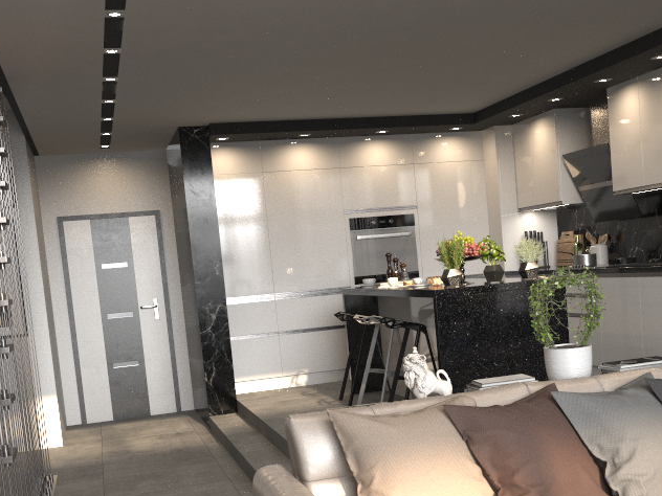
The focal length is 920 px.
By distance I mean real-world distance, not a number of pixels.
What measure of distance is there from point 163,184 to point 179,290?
107cm

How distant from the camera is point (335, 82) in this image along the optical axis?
22.0 feet

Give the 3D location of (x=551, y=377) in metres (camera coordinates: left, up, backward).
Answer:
(-0.99, -0.58, -4.02)

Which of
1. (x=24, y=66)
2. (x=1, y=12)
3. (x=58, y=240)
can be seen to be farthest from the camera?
(x=58, y=240)

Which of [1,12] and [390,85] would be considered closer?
[1,12]

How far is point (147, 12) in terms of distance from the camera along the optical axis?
463 cm

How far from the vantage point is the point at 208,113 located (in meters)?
7.57

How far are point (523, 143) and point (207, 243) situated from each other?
3.08m

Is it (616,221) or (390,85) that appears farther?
(616,221)

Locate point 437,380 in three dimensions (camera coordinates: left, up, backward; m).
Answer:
(-0.45, -0.56, -3.85)

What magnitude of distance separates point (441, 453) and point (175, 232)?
21.7 feet

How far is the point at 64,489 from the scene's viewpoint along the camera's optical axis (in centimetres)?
622

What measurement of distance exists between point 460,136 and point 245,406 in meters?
3.45

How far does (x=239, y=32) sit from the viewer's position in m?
5.14

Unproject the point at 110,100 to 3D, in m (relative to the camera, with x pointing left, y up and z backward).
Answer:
(1.55, 1.02, -6.76)

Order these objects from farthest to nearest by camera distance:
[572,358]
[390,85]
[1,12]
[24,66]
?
1. [390,85]
2. [24,66]
3. [1,12]
4. [572,358]

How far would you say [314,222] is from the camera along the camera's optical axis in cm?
871

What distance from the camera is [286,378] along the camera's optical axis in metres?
8.61

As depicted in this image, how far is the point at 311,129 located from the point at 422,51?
8.07 ft

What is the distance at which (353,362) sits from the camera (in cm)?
748

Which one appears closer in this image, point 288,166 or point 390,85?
point 390,85

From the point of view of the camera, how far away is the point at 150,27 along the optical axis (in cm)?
491

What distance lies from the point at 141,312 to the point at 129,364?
0.54 metres
